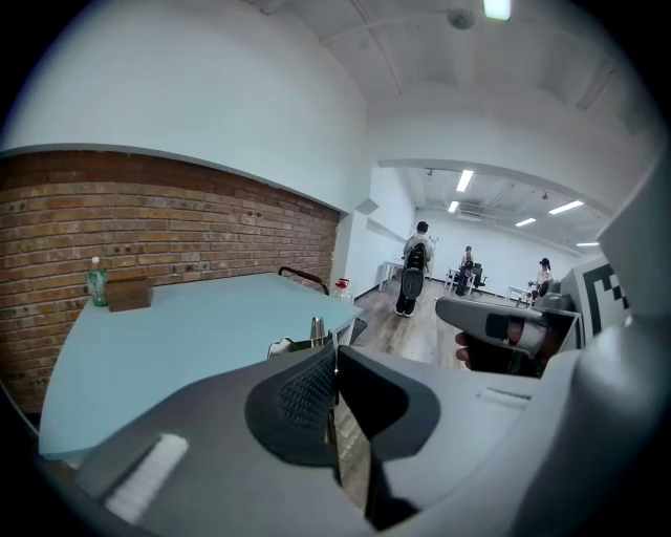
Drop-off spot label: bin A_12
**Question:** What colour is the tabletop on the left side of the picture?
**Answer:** The tabletop is light blue.

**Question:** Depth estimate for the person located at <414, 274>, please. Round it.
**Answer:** roughly 2.2 m

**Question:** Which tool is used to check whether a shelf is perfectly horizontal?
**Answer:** A spirit level

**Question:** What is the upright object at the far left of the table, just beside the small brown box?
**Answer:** Bottle

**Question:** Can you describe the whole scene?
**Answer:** A gripper is held out in a large indoor room with white upper walls, next to a table by a brick wall. In the background on the right, several people are standing or sitting around desks under bright ceiling lights.

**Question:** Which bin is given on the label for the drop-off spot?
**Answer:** Bin A_12

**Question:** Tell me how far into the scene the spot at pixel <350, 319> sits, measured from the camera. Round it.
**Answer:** roughly 0.7 m

